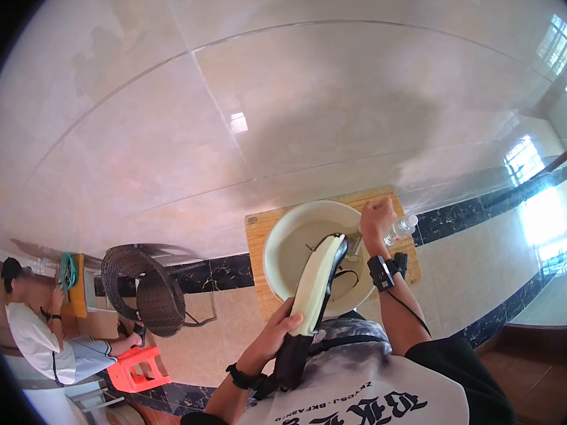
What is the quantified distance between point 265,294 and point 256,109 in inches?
24.38

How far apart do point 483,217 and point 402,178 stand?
5.257 ft

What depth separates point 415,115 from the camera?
406mm

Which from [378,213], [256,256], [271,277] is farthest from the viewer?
[256,256]

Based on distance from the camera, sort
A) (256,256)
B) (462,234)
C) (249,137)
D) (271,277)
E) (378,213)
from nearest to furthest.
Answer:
(249,137), (378,213), (271,277), (256,256), (462,234)

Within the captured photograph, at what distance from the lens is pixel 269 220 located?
32.41 inches

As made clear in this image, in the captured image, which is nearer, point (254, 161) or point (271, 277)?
point (254, 161)

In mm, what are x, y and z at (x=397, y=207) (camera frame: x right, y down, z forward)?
(443, -18, 773)

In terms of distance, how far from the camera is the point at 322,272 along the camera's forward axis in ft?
1.222

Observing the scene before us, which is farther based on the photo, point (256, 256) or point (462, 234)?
point (462, 234)

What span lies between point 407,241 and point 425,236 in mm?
955

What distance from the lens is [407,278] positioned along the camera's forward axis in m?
0.683

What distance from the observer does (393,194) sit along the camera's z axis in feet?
2.661

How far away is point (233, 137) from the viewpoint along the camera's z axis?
40.7cm

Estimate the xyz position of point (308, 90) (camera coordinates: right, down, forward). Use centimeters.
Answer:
(3.8, -20.5, 32.6)

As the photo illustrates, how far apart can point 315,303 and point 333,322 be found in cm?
26.2

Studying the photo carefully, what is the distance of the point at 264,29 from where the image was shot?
0.672ft

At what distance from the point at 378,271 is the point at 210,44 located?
47.3 centimetres

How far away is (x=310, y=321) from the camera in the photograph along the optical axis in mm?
346

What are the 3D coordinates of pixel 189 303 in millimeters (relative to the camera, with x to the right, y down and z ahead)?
(-751, 710, 1498)

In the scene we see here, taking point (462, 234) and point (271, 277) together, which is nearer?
point (271, 277)

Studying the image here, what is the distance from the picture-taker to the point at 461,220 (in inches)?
56.85

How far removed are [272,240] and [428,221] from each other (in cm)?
143.9
